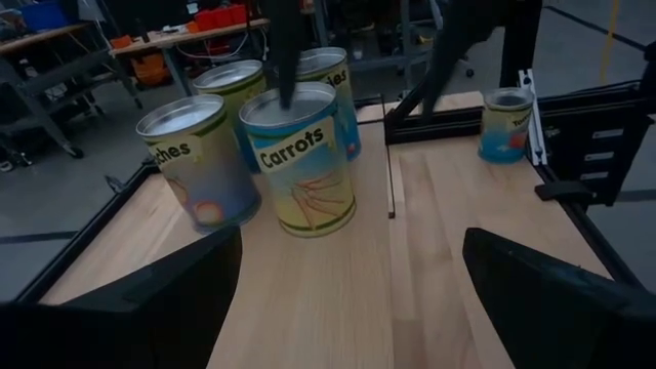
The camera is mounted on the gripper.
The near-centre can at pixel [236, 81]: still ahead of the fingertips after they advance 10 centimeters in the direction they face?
Yes.
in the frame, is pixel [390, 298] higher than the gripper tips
No.
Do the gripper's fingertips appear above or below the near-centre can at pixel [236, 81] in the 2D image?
Below.
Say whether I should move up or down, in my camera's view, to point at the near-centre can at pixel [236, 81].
Up.
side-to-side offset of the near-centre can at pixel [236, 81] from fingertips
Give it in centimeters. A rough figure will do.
Left 10 centimeters.
